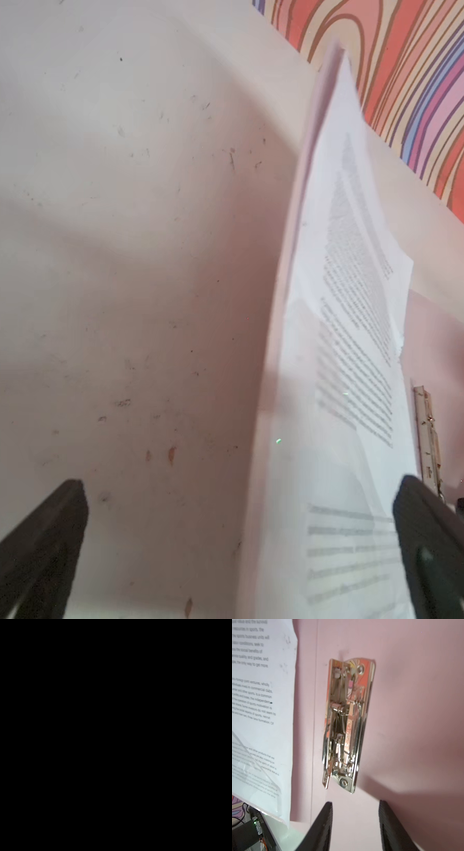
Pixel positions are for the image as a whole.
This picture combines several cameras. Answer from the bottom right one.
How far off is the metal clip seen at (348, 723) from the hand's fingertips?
around 5.9cm
